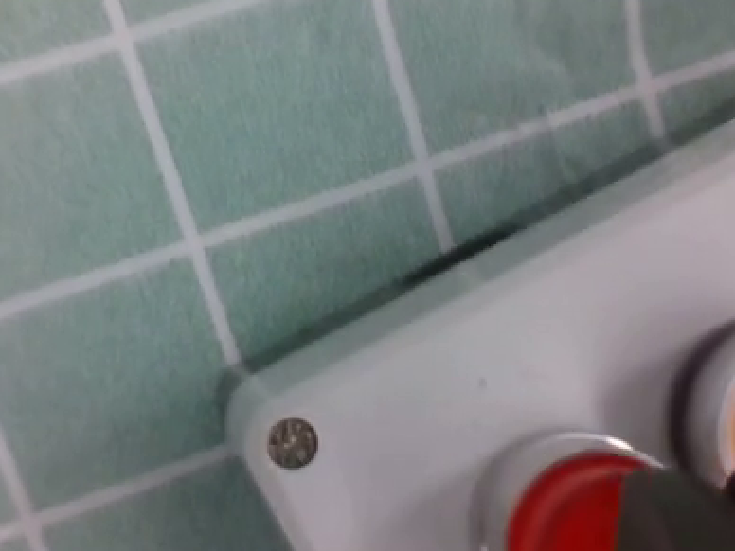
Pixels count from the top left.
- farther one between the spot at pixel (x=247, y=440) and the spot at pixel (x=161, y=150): The spot at pixel (x=161, y=150)
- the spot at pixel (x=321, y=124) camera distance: 222 mm
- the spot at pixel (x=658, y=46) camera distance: 234 mm
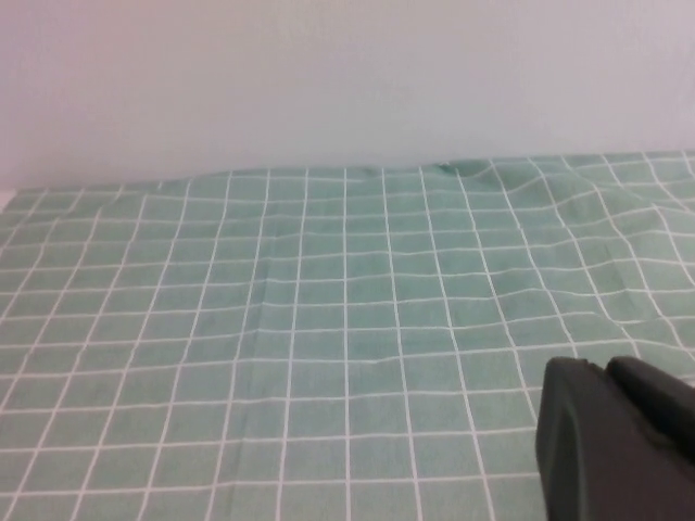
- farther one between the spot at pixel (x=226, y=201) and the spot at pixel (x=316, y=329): The spot at pixel (x=226, y=201)
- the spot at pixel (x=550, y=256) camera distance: 666 mm
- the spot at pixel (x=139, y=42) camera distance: 732 mm
